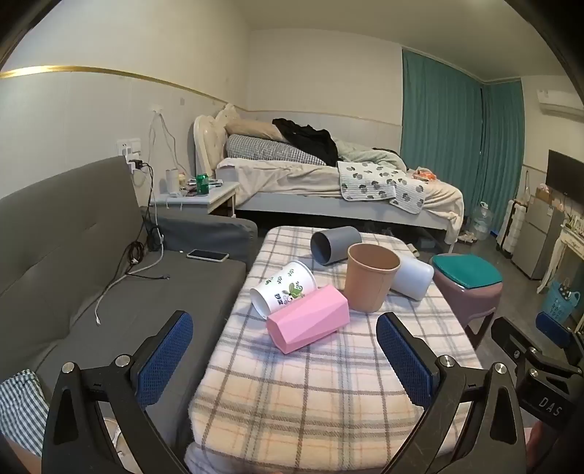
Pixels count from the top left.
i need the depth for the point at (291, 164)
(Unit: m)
approx. 1.52m
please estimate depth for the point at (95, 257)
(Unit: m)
approx. 0.58m
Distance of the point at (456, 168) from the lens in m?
approx. 2.55m
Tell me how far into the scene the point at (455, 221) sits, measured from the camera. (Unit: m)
approx. 1.39m
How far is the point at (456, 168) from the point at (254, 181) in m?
approx. 3.15m
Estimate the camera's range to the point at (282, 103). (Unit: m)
approx. 2.49m
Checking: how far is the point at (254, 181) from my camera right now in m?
approx. 1.53m
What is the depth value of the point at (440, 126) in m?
approx. 2.33m
